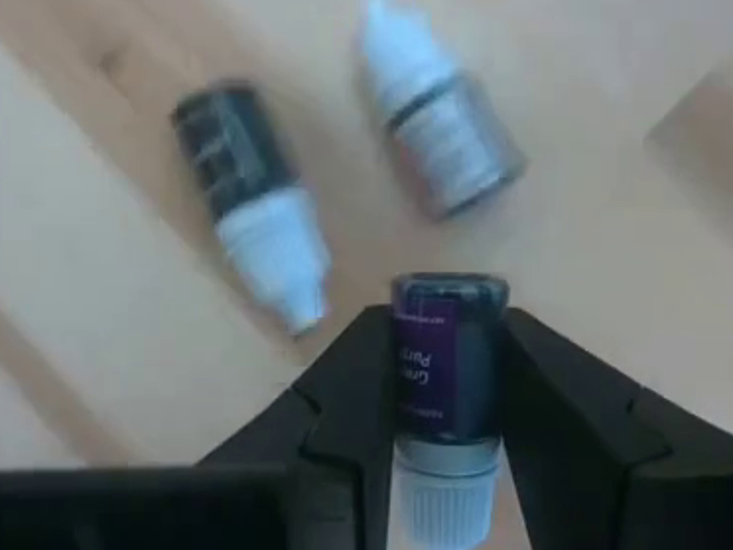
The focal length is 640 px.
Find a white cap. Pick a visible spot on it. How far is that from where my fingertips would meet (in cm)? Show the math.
Where the fingertips would meet: at (444, 331), depth ≈ 10.9 cm
White cap: at (408, 60), depth ≈ 12.6 cm
Ahead = object depth - fingertip depth = 12.6 - 10.9 = 1.7 cm
Right of the fingertips ≈ -0.5 cm
Down from the fingertips ≈ -5.0 cm
Total distance = √(ahead² + right² + down²) = √(1.7² + (-0.5)² + (-5.0)²) = 5.3 cm
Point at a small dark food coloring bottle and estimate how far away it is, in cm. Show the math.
Location: (247, 176)
Opposite edges: (201, 92), (317, 323)
Apparent size = √((317 - 201)² + (323 - 92)²) = 258 px
Physical size ≈ 4.9 cm
Depth = focal length × physical size / apparent size = 640 × 4.9 / 258 = 12.2 cm
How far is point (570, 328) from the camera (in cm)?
13.9
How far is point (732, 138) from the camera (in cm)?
14.7
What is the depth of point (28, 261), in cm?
13.1
